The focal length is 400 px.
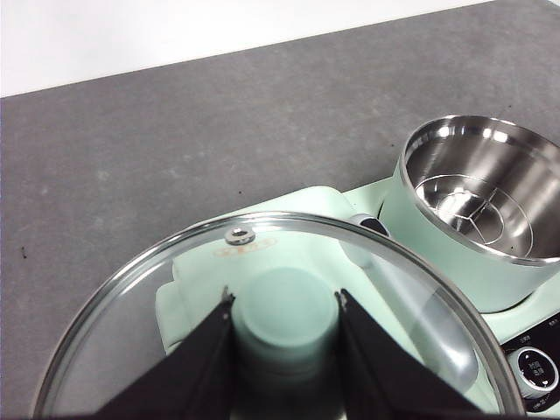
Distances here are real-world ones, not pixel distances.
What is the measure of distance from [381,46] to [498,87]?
204mm

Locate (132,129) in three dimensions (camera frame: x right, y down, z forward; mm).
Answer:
(-203, -106, 526)

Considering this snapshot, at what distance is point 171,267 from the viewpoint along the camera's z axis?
16.5cm

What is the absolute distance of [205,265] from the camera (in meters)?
0.188

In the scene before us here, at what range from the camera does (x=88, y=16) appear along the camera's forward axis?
0.515 metres

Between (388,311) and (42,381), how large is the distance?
166mm

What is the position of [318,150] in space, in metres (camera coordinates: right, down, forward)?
(0.043, -0.081, 0.530)

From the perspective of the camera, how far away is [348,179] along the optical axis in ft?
1.645

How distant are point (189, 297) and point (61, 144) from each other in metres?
0.382

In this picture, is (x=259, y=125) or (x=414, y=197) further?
(x=259, y=125)

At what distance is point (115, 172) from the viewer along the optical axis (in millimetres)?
478

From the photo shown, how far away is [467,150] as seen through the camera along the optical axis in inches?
14.73

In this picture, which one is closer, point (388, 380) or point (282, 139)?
point (388, 380)

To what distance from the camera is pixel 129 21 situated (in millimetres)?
546

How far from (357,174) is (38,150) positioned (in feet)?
1.301

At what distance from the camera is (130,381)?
0.203m

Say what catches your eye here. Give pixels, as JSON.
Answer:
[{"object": "glass lid", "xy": [132, 289]}]

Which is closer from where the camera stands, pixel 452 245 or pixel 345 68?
pixel 452 245
